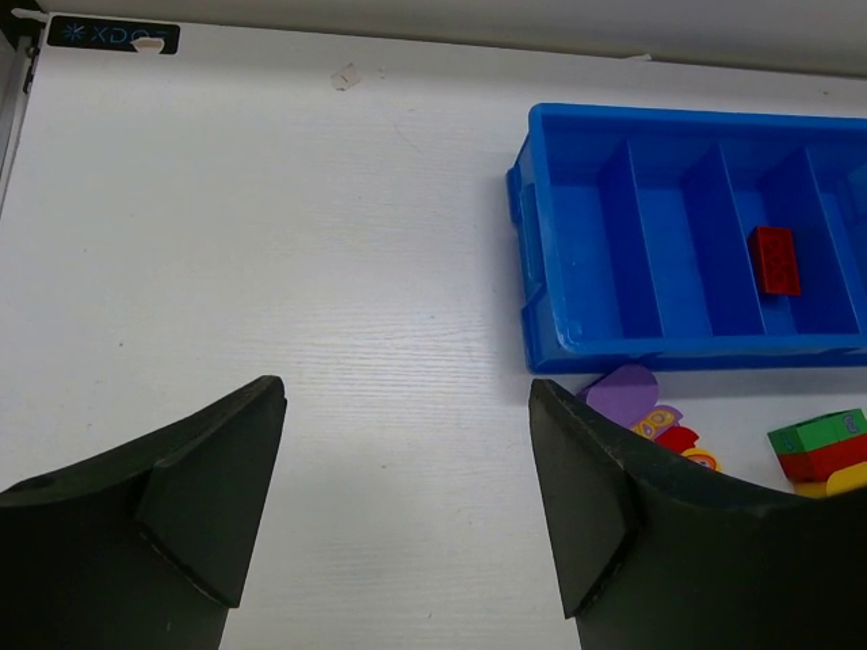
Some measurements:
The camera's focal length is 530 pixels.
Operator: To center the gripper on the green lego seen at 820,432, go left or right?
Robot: right
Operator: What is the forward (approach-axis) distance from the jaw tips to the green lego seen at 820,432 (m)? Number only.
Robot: 0.120
